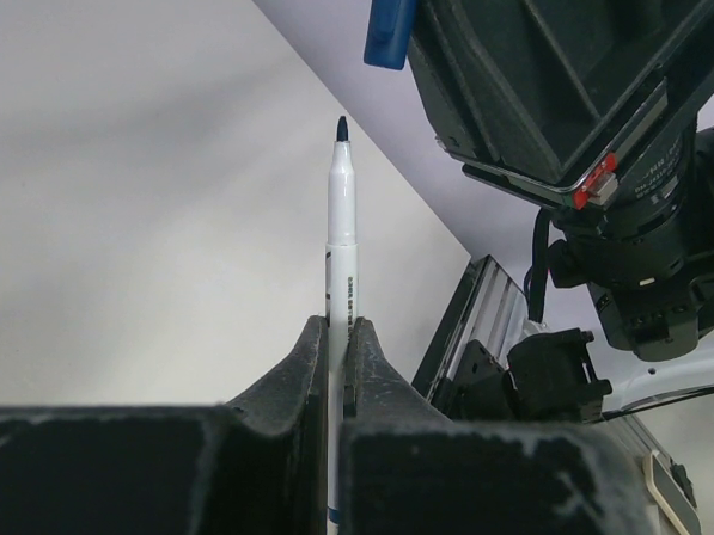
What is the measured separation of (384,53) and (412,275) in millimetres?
457

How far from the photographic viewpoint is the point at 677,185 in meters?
0.195

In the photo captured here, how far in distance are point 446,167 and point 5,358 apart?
21.66 inches

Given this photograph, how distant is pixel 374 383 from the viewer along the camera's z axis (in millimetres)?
95

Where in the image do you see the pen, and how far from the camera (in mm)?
(340, 231), 133 mm

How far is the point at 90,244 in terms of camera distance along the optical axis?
1.067 feet

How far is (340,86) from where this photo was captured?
0.670 m

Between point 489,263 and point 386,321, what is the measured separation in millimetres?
271

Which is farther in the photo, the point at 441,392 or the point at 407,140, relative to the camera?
the point at 407,140

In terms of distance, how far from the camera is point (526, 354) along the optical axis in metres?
0.423

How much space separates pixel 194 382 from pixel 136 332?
52 millimetres

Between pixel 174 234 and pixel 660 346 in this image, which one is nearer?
pixel 660 346

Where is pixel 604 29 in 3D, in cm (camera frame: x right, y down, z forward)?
(7.5, -7.2, 14.0)

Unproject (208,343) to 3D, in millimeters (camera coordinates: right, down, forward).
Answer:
(-110, 56, 348)

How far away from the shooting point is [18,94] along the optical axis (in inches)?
13.54

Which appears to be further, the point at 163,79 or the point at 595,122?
the point at 163,79

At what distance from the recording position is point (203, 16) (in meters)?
0.539

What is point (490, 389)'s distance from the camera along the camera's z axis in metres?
0.452
